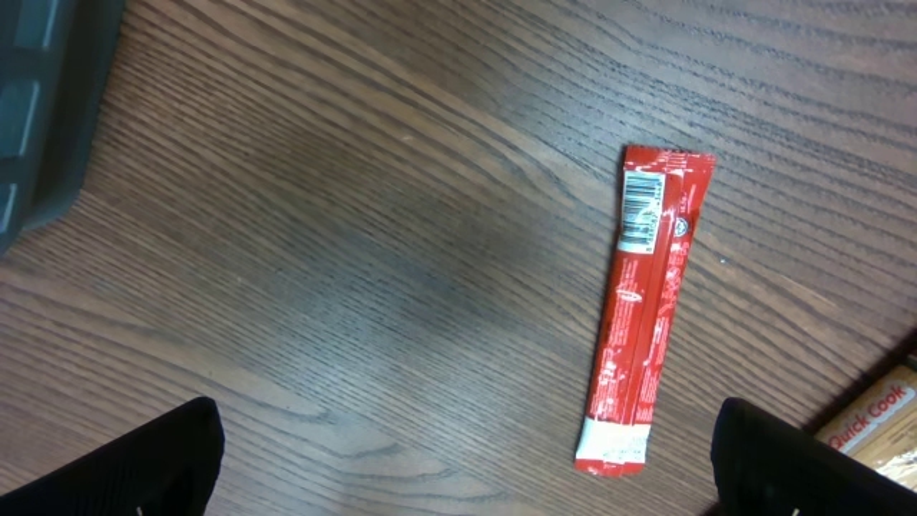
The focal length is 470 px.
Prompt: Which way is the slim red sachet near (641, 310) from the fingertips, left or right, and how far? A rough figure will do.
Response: 8 cm right

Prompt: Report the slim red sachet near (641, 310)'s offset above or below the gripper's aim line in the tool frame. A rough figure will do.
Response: 4 cm down

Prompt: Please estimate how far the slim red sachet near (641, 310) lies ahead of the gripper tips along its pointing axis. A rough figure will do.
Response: about 10 cm

